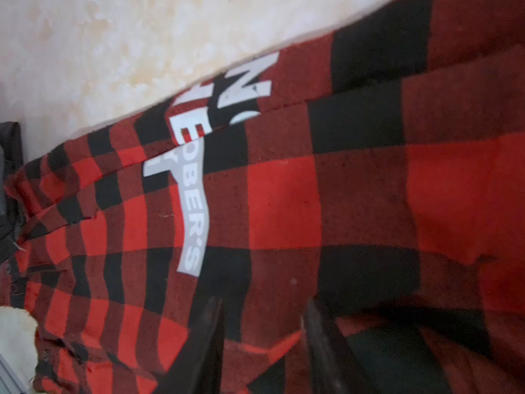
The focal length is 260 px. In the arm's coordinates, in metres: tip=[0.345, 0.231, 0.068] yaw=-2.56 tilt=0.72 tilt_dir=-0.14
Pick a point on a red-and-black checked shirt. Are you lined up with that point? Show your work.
Red-and-black checked shirt: at (407, 173)
Going straight down, the gripper lands at: (298, 276)
Offset right in the picture ≈ 0.045 m
Offset up in the picture ≈ 0.047 m
Picture right, in the arm's axes = (cos(yaw), sin(yaw)) = (cos(-2.56), sin(-2.56)) = (-0.836, -0.549)
Picture up, in the arm's axes = (-sin(yaw), cos(yaw)) = (0.549, -0.836)
Move = offset right * picture right + offset up * picture up = 0.045 * (-0.836, -0.549) + 0.047 * (0.549, -0.836) = (-0.012, -0.064) m
Goal = tip + move = (0.345, 0.231) + (-0.012, -0.064) = (0.333, 0.167) m
Distance to move = sqrt((-0.012)^2 + (-0.064)^2) = 0.065 m
Lined up (within 0.02 m)? 0.065 >= 0.02, so no
